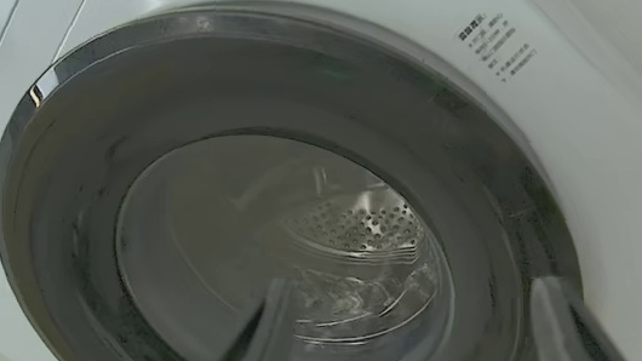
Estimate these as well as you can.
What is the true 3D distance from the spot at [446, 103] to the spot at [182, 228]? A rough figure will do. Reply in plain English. Measured in 3D, the distance from the spot at [446, 103] to the spot at [182, 228] is 30 centimetres.
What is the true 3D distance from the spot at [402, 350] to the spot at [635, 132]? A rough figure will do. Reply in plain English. Measured in 3D, the distance from the spot at [402, 350] to the spot at [635, 132] is 30 centimetres.
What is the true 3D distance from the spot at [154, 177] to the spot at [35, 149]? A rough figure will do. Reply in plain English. Measured in 3D, the distance from the spot at [154, 177] to the spot at [35, 149] is 9 centimetres.
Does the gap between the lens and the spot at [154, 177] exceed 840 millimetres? No
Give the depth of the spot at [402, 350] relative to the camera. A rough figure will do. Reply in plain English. Measured from the camera, the spot at [402, 350] is 58 centimetres away.
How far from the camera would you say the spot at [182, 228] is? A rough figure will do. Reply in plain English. From where the picture was taken, the spot at [182, 228] is about 57 centimetres away.
